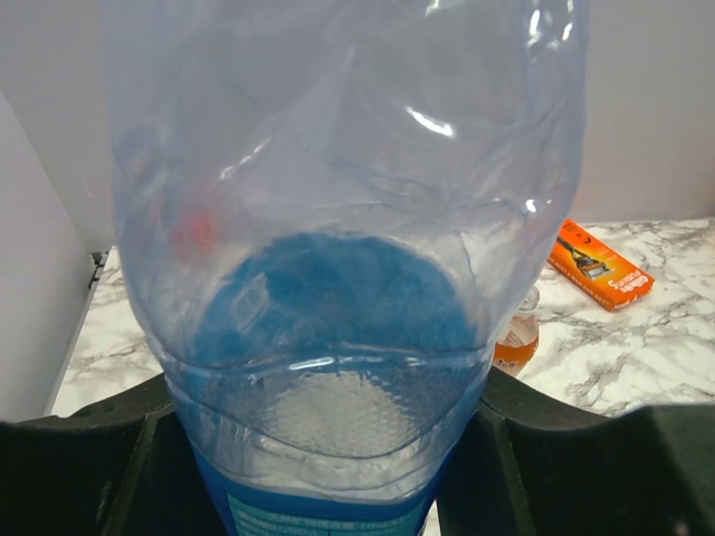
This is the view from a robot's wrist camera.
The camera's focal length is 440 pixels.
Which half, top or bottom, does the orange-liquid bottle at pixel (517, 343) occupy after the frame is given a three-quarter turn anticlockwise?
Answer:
bottom
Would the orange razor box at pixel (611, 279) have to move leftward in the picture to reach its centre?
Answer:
yes
